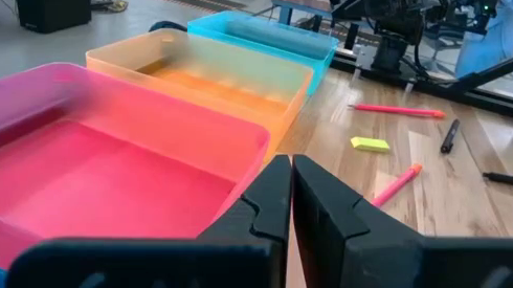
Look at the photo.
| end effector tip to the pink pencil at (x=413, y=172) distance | 34.5 cm |
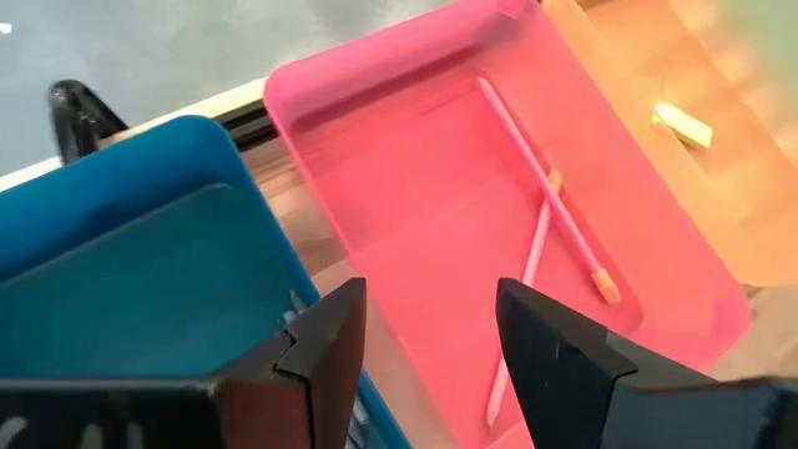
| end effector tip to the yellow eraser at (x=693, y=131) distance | 33.3 cm |
